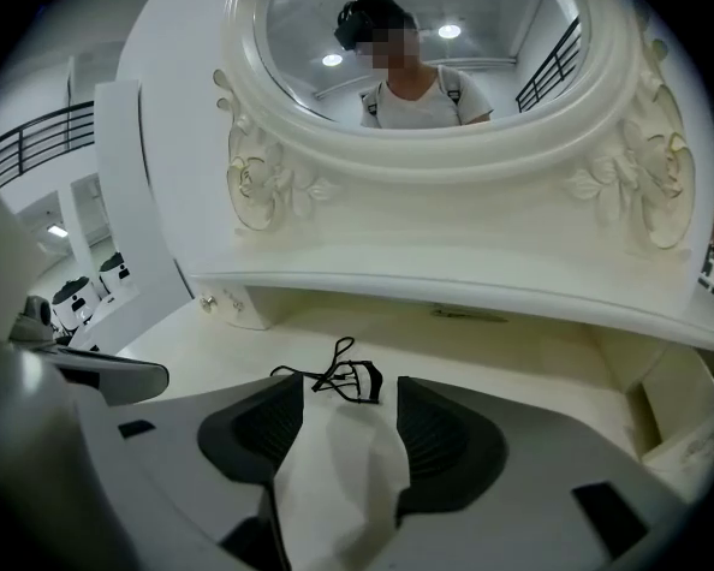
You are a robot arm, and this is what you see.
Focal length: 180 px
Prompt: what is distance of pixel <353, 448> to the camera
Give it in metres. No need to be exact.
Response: It's 0.09 metres away.

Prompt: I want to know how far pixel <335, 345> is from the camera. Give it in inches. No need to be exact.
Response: Estimated at 7 inches.

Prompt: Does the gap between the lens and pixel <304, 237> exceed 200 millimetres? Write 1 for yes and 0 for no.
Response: 1

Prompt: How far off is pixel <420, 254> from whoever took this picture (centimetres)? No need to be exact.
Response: It's roughly 12 centimetres from the lens.

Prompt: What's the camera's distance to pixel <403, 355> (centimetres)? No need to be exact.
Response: The camera is 16 centimetres from pixel <403, 355>.

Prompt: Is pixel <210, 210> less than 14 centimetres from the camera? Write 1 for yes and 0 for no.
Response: 0

